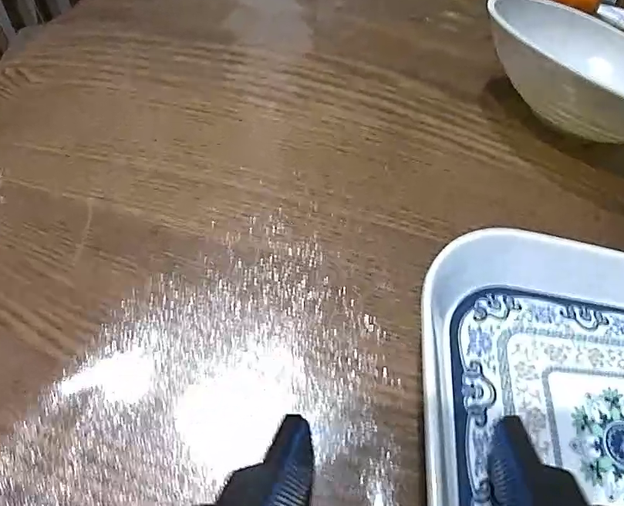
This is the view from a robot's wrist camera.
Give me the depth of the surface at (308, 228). 6.9 inches.
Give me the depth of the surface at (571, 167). 8.8 inches.
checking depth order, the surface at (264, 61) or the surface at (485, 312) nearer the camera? The surface at (485, 312).
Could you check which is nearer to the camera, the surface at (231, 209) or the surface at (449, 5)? The surface at (231, 209).
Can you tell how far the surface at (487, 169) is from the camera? 8.3 inches.
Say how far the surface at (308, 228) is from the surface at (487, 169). 3.7 inches.
